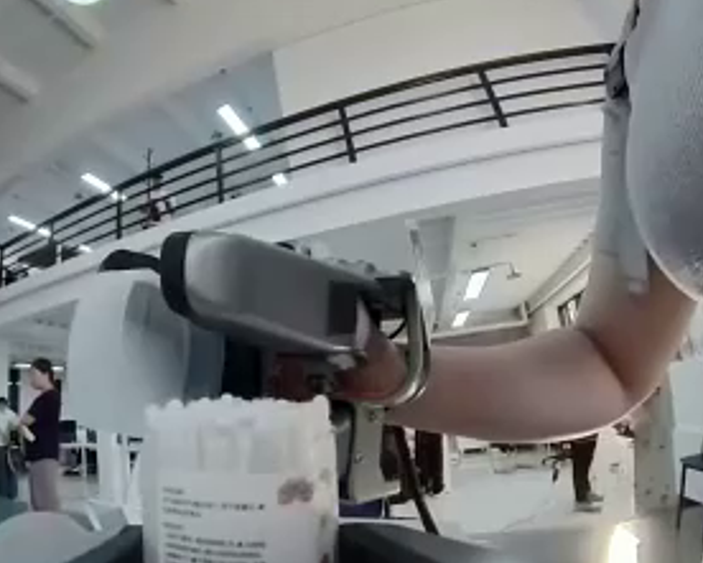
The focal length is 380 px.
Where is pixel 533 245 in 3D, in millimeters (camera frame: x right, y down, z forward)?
(2137, -442, 4607)

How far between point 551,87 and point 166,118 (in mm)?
5583

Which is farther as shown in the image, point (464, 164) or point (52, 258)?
point (52, 258)

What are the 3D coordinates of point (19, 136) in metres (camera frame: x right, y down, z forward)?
(-4.918, -2.523, 4.449)

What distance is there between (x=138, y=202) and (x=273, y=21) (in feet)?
8.428

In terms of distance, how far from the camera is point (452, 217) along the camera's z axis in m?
3.304

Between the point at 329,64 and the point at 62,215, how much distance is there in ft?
11.816

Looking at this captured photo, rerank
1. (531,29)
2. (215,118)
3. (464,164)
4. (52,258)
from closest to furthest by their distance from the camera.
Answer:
(464,164), (531,29), (52,258), (215,118)

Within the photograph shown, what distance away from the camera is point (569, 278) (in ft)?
17.570

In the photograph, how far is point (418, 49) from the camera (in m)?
3.611

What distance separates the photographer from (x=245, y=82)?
5737mm

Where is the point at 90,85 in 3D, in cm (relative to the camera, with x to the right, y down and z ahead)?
(-336.1, -287.9, 429.2)

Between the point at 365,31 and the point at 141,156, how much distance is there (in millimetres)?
4865

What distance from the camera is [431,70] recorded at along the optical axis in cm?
355.4

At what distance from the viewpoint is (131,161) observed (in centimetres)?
644.9

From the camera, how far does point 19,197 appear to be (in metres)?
5.960

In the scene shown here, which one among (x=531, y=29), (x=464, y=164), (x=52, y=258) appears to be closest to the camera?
(x=464, y=164)

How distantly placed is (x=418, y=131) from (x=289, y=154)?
1.163m

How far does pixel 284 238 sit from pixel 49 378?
2.150m

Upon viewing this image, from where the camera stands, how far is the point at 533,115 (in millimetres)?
3168

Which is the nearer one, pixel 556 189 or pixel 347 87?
pixel 556 189

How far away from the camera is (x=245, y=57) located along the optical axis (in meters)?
4.039
